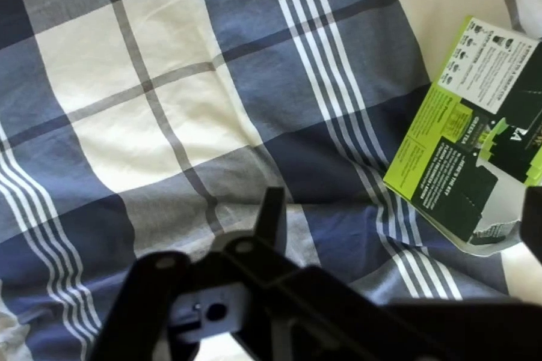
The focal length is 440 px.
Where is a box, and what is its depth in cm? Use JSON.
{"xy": [503, 107], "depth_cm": 26.7}
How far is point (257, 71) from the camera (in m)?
0.372
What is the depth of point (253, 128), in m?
0.375
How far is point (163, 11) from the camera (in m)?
0.377
